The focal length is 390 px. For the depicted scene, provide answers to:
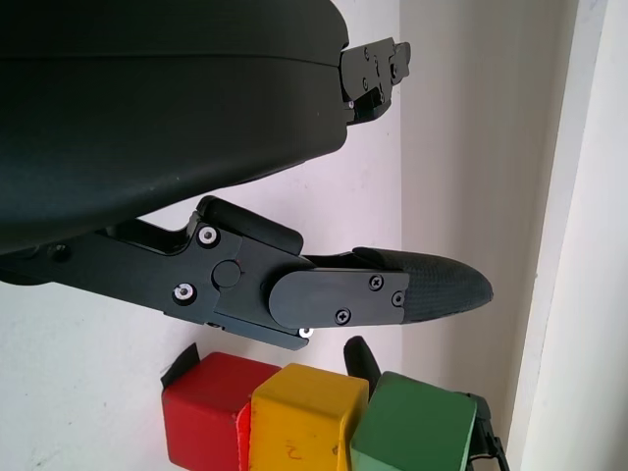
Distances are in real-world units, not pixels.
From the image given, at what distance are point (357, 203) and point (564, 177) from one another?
0.275 metres

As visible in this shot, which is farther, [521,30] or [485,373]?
[485,373]

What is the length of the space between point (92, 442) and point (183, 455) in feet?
0.170

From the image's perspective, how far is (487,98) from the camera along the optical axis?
47.4cm

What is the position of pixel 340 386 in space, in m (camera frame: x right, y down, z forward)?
(0.014, 0.080, 0.198)

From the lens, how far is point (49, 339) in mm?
142

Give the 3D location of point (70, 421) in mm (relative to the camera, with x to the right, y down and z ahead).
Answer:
(-96, 75, 151)

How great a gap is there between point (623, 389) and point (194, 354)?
731 mm

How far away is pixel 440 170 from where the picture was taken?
0.530m

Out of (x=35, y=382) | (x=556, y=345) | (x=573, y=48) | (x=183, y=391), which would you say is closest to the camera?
(x=35, y=382)

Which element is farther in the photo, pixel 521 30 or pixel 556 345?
pixel 556 345

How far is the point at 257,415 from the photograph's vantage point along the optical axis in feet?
0.614

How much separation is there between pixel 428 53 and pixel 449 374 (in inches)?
20.19

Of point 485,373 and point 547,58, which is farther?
point 485,373

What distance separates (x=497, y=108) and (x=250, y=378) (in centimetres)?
44.1

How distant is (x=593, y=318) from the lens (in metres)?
0.587

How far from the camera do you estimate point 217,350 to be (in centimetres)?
23.5

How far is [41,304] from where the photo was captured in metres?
0.138

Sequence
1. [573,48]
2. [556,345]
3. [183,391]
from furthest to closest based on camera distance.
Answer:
[556,345] > [573,48] > [183,391]

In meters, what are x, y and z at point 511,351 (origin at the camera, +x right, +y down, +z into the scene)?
(0.316, 0.191, 0.607)

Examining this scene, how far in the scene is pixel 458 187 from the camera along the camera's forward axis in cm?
53.0

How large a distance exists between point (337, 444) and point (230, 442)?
52mm

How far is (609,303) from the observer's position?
568 millimetres
